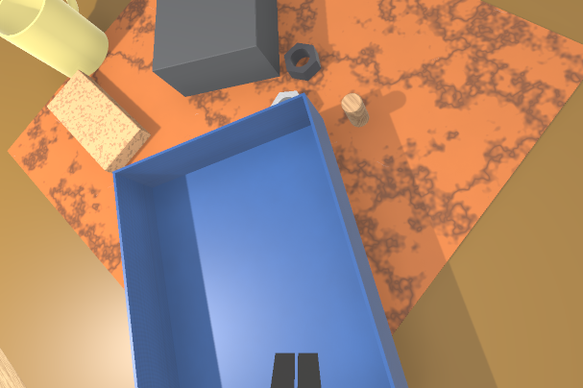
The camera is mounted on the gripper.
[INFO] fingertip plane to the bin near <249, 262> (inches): 10.7
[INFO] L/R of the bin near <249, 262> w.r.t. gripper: left
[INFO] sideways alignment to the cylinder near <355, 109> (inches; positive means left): -2.0
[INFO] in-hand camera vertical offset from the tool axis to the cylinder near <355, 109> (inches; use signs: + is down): -4.9
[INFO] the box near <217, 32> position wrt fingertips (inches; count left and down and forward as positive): 3.1, -8.2, 11.2
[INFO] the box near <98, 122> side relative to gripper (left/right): left
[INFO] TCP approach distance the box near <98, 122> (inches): 14.1
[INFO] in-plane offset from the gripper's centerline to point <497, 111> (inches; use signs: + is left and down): -6.9, -4.9
